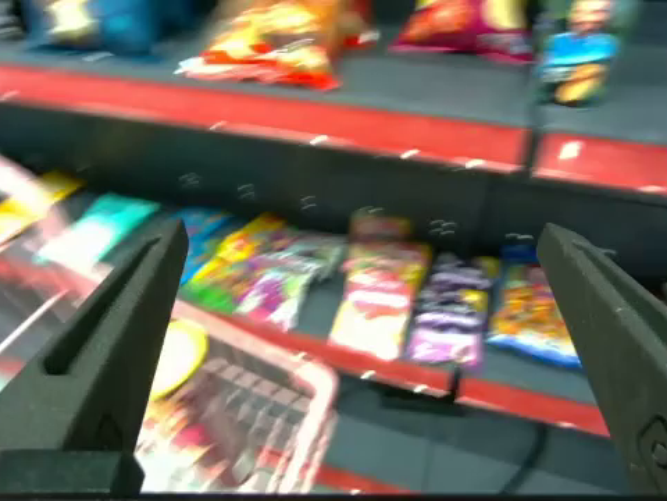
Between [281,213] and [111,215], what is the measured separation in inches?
14.03

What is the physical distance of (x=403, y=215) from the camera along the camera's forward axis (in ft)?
2.981

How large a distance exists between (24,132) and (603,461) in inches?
60.35

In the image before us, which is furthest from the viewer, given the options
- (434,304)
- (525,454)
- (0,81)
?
(525,454)

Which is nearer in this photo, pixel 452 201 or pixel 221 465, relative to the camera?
pixel 221 465

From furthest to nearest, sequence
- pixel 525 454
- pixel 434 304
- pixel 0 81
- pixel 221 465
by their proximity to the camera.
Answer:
pixel 525 454, pixel 434 304, pixel 0 81, pixel 221 465

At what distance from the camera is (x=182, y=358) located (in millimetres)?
386

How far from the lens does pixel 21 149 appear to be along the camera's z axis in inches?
44.70

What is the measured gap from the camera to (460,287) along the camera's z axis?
2.686ft

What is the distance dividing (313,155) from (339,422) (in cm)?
60.0

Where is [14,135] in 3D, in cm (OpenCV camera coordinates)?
(-77.6, -27.9, 110.7)

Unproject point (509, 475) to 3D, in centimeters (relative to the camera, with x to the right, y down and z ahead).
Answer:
(38.2, 48.8, 97.7)

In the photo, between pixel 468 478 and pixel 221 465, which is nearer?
pixel 221 465

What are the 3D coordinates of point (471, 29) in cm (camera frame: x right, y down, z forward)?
(17.1, -27.2, 56.6)

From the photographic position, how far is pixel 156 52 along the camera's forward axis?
23.66 inches

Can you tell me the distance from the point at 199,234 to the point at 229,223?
69 mm

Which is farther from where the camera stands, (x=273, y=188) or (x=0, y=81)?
(x=273, y=188)

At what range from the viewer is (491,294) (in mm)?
808

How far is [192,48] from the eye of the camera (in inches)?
23.95

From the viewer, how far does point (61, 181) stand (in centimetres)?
110.2

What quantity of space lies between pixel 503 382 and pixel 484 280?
0.198 metres

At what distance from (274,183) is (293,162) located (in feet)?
0.250

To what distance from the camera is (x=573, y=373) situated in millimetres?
689
